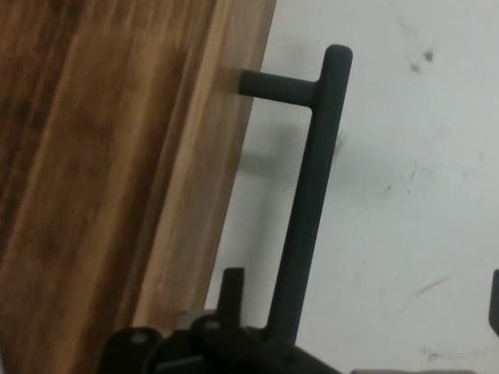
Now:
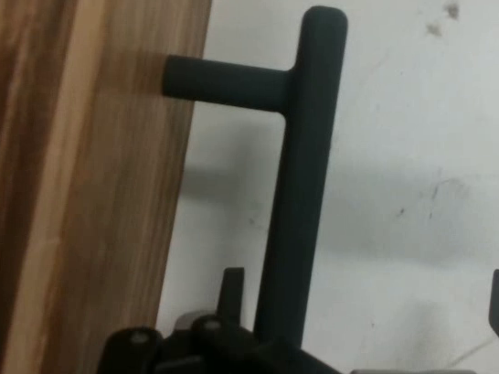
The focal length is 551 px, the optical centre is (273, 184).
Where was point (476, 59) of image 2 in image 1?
[444, 89]
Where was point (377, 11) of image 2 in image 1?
[378, 54]
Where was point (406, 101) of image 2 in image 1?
[394, 114]
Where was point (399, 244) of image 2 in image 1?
[386, 210]
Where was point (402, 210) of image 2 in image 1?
[389, 187]
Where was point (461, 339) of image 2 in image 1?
[425, 276]
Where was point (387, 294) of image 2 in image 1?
[375, 243]
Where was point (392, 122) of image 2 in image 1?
[384, 127]
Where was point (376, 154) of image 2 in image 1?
[373, 149]
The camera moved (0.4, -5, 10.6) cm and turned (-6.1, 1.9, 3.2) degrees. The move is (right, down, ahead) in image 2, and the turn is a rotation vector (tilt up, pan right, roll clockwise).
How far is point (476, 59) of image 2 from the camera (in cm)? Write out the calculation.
Same point in image 1: (444, 89)
Lens distortion: small
Without the rotation = (444, 89) rotated by (6.1, -1.9, -3.2) degrees = (421, 19)
Parallax in x = 421 - 476 = -55 px
Pixels from centre = 421 - 273 = 148 px
Depth = (focal length × move right - pixels from centre × move ahead) / parallax = (551 × 0.4 - 148 × 10.6) / (-55) = (220.4 - 1568.8) / (-55) = -1348.4 / (-55) = 24.5 cm
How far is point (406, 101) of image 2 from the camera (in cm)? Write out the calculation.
Same point in image 1: (394, 114)
Lens distortion: small
Without the rotation = (394, 114) rotated by (6.1, -1.9, -3.2) degrees = (371, 48)
Parallax in y = 48 - 101 = -53 px
Pixels from centre = 48 - 184 = -136 px
Depth = (focal length × move down - pixels from centre × move ahead) / parallax = (551 × (-5) - (-136) × 10.6) / (-53) = (-2755 - (-1441.6)) / (-53) = -1313.4 / (-53) = 24.8 cm
